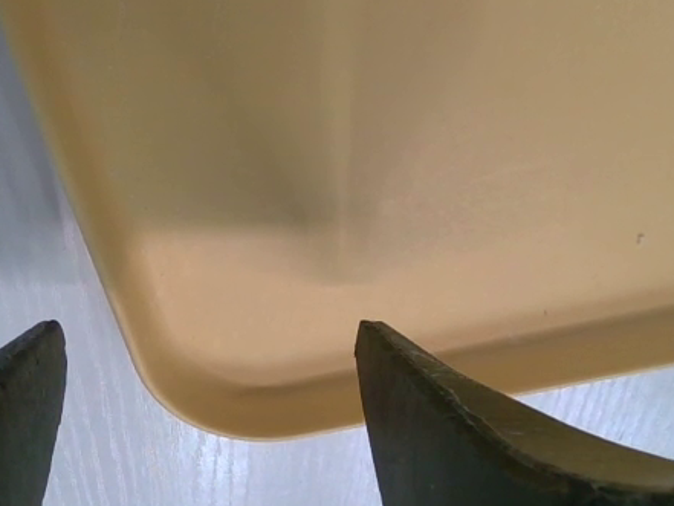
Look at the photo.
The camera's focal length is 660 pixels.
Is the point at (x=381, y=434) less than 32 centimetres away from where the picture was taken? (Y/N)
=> Y
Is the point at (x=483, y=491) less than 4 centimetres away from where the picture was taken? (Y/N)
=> N
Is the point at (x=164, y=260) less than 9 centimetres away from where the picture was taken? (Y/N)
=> N
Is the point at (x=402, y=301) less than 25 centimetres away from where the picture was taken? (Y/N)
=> Y
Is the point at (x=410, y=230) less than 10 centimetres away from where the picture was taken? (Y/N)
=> N
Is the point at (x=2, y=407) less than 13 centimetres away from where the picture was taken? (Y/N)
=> Y
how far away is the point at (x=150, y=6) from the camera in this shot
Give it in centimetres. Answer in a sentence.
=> In this image, the depth of the point at (x=150, y=6) is roughly 12.4 centimetres.
